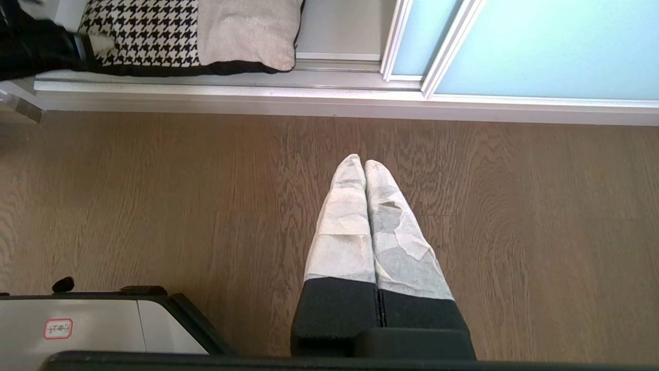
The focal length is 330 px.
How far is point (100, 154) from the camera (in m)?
0.761
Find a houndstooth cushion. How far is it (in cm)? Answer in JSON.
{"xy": [150, 24], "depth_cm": 61.8}
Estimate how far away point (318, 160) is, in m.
0.767
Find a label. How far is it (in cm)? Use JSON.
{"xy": [58, 329], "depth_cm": 42.0}
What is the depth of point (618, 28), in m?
0.511
